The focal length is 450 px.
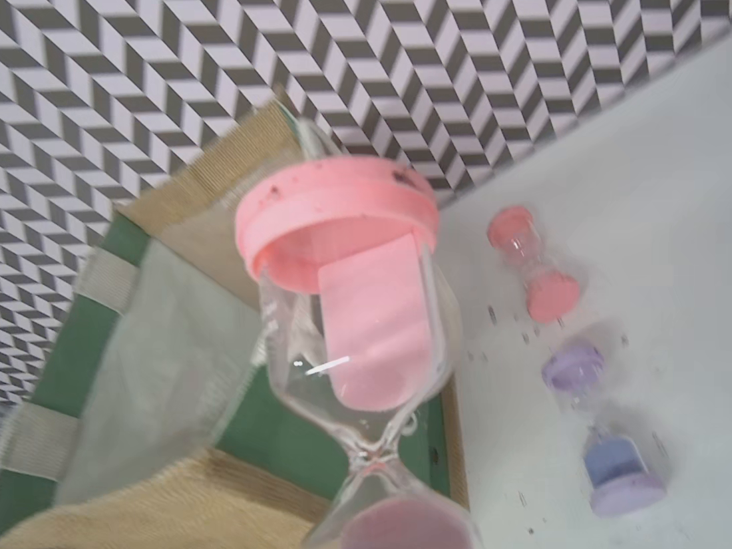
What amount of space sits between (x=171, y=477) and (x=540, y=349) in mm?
288

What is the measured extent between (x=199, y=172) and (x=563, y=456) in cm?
32.8

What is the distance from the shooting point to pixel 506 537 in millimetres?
286

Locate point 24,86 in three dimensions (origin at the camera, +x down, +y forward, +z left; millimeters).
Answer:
(-152, 417, 303)

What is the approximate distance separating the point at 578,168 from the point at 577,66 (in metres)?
0.096

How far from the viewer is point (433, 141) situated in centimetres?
50.2

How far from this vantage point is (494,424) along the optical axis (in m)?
0.338

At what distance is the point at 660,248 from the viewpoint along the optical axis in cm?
35.6

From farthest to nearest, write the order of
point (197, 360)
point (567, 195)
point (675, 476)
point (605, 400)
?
point (567, 195) → point (197, 360) → point (605, 400) → point (675, 476)

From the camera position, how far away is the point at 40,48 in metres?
0.396

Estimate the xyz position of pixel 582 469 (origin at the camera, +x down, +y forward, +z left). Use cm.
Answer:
(12.4, 29.0, -14.6)

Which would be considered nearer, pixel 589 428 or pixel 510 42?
pixel 589 428

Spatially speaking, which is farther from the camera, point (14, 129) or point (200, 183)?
point (14, 129)

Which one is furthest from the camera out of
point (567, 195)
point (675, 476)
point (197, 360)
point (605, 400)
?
point (567, 195)

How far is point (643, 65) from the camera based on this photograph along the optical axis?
0.467 meters

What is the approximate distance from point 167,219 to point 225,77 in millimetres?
141

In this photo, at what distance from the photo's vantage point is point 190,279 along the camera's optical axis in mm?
396

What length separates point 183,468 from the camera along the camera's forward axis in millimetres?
164

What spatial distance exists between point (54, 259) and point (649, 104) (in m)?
0.670

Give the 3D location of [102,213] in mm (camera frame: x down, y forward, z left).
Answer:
(-60, 507, 292)

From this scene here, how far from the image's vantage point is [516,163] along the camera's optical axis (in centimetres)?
49.6

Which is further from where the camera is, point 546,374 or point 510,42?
point 510,42

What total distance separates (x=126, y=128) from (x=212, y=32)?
124 millimetres
